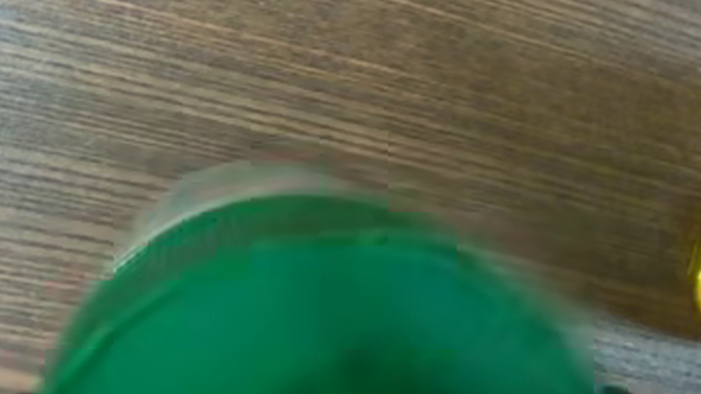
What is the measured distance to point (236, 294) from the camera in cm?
7.2

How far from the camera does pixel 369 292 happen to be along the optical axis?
0.07 meters

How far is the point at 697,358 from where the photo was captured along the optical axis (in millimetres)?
176

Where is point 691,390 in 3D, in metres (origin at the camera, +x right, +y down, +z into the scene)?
(0.085, 0.048, 0.177)

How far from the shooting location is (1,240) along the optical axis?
13.9 centimetres

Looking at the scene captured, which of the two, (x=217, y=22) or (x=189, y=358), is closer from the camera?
(x=189, y=358)

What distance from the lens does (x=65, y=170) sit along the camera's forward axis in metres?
0.14

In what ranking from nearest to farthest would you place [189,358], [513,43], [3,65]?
1. [189,358]
2. [3,65]
3. [513,43]

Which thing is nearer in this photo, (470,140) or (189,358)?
(189,358)

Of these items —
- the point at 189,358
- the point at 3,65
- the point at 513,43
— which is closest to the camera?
the point at 189,358

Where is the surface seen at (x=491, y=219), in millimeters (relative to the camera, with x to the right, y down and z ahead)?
(32, 5, 160)

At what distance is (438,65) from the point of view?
152 mm

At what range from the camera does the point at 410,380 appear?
2.92 inches

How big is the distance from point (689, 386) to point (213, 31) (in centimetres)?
14.3

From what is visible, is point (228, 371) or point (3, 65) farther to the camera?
point (3, 65)

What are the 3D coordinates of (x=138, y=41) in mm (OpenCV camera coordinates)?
(-43, -32, 139)

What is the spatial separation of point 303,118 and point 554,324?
0.08 meters

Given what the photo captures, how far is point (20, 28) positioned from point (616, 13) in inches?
5.05

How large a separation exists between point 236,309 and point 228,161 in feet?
0.26

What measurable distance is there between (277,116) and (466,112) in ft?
0.14

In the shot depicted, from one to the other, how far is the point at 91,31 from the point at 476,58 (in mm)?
82

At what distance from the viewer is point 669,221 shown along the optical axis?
0.556ft

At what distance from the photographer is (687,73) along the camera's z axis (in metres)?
0.17
